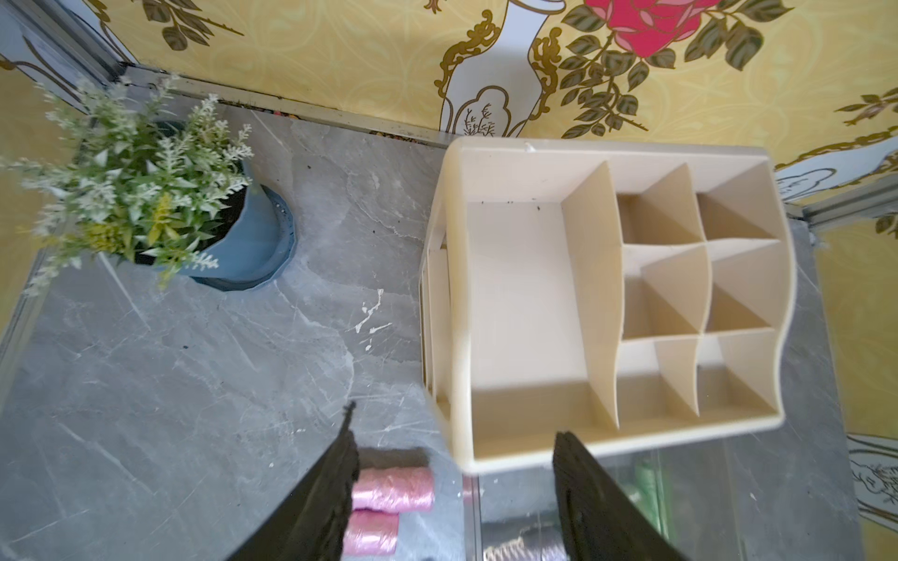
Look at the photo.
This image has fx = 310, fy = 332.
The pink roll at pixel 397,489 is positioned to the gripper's left.
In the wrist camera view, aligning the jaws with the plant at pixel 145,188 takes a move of 8.4 inches to the left and 1.5 inches up.
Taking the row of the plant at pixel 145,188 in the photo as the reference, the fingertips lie below it.
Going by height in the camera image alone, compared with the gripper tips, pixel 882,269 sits higher.
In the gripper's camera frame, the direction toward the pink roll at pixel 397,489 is down.
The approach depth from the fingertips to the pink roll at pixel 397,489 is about 5.6 inches.
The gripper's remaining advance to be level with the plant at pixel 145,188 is 6.2 inches.
